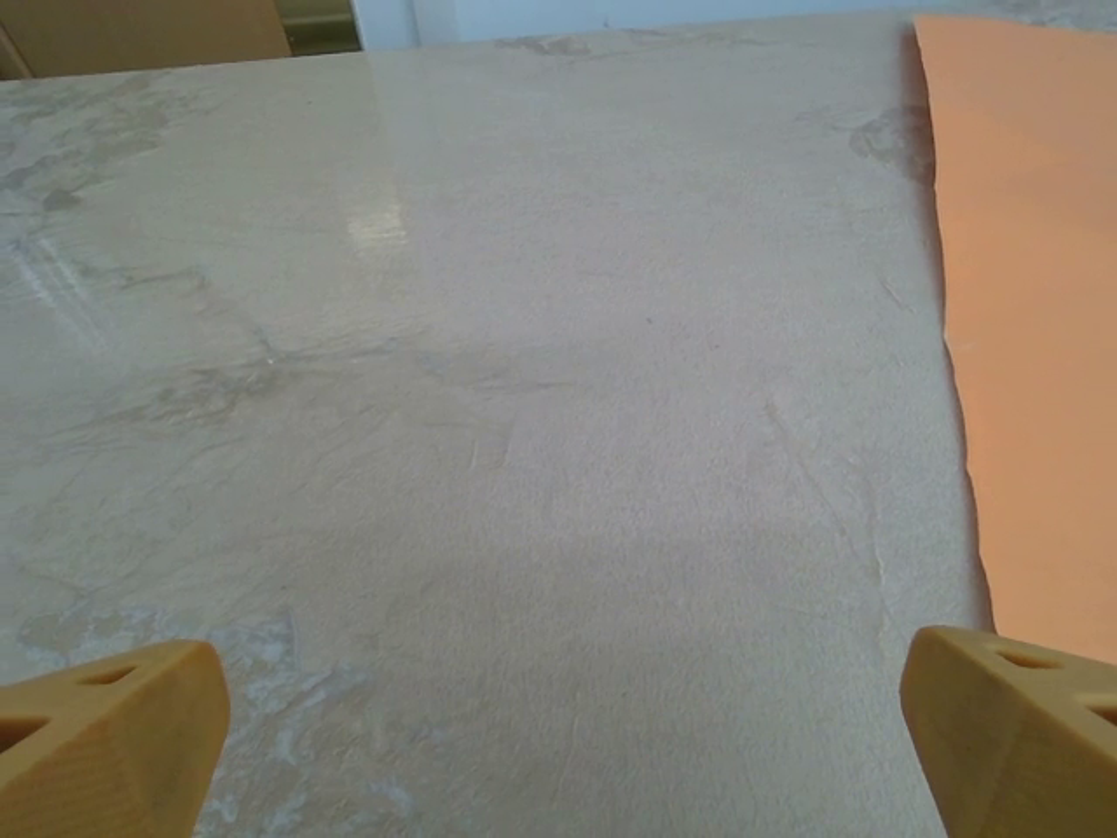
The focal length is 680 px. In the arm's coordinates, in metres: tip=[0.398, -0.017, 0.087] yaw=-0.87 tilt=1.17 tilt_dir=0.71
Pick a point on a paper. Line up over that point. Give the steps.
Paper: pixel (1021, 95)
Spot straight below the gripper: (568, 787)
Error right in the picture: about 0.226 m
Error up in the picture: about 0.299 m
Picture right, in the arm's axes = (cos(yaw), sin(yaw)) = (cos(-0.87), sin(-0.87)) = (0.645, -0.764)
Picture up, in the arm's axes = (-sin(yaw), cos(yaw)) = (0.764, 0.645)
Move = error right * picture right + error up * picture up = 0.226 * (0.645, -0.764) + 0.299 * (0.764, 0.645) = (0.374, 0.020) m
New position = tip + move = (0.398, -0.017) + (0.374, 0.020) = (0.772, 0.003) m
Length of the move = sqrt(0.374^2 + 0.020^2) = 0.375 m
Already lined up (within 0.02 m)? 0.375 >= 0.02, so no
